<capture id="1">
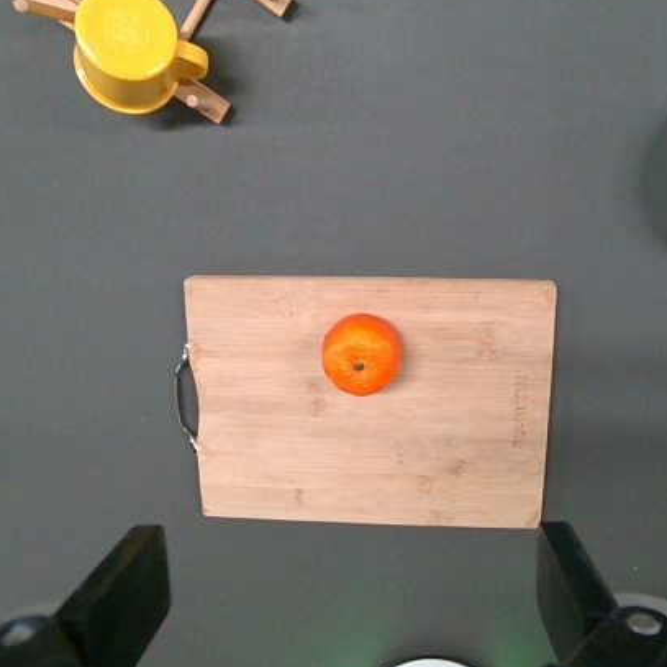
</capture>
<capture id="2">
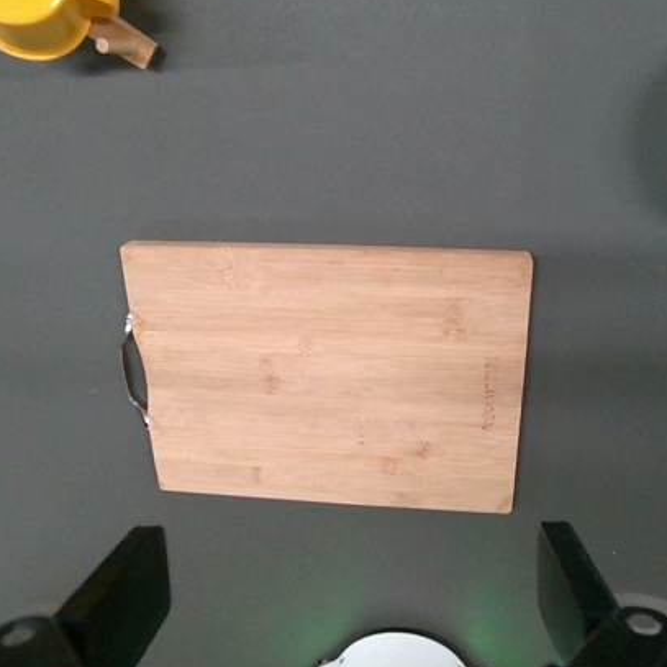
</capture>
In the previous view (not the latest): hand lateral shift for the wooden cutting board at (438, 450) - 50 millimetres right.
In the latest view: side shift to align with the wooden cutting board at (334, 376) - 41 millimetres left.
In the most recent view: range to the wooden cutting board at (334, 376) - 535 millimetres.
